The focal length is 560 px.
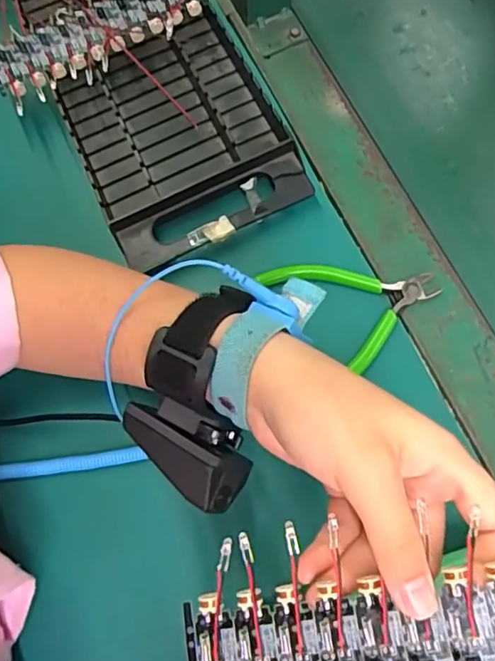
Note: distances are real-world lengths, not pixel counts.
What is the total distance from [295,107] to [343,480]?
11.89 inches

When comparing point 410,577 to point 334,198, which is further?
point 334,198

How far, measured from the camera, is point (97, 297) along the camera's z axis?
28.1cm

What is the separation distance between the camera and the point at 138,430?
0.293 meters

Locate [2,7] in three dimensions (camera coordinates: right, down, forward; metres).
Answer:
(-0.197, -0.260, 0.428)

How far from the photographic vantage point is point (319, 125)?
40.5 centimetres

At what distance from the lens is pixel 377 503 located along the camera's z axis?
0.665ft

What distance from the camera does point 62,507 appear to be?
0.351m

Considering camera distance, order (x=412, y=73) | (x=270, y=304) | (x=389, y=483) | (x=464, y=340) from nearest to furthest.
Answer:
1. (x=389, y=483)
2. (x=270, y=304)
3. (x=464, y=340)
4. (x=412, y=73)

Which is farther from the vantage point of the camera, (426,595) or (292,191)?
(292,191)

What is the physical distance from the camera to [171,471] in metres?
0.280

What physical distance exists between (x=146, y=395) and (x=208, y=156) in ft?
0.628

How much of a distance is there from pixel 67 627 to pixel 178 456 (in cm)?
14.1

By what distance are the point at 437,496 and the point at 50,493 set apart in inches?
9.25

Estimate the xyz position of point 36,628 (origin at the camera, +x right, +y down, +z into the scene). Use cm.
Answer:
(-11.9, 16.7, 33.4)

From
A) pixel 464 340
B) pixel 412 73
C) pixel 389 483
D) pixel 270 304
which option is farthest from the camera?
pixel 412 73

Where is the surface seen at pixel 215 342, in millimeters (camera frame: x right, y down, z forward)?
(-14, 5, 248)

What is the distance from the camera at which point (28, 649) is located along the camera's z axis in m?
0.331

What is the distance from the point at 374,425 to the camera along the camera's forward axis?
0.682 feet

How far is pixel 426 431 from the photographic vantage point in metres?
0.219

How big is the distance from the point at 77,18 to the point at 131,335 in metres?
0.275

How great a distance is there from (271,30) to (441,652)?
0.421 meters

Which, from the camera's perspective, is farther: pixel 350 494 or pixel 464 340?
pixel 464 340
